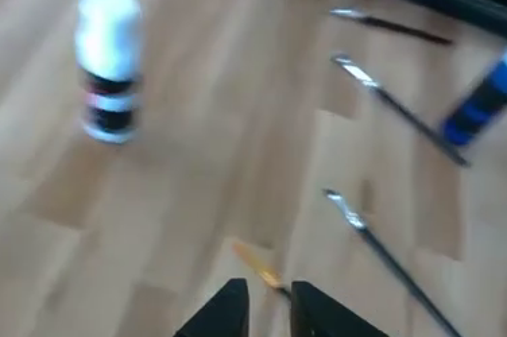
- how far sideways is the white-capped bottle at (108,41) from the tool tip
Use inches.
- 3.0 inches to the left to line up with the white-capped bottle at (108,41).
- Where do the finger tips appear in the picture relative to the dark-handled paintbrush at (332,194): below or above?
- In the picture, the finger tips are below the dark-handled paintbrush at (332,194).
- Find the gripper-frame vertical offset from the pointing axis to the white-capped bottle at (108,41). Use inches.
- The up/down offset of the white-capped bottle at (108,41) from the tool axis, in gripper coordinates, is 2.8 inches up.
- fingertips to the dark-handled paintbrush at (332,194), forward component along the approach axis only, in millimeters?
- 221 millimeters more.
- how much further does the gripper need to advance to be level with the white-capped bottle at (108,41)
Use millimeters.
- About 157 millimeters along the axis.
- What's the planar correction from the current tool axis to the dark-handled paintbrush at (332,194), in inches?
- Aligning the claw with the dark-handled paintbrush at (332,194) in the gripper's own frame takes 2.6 inches to the right and 1.2 inches down.
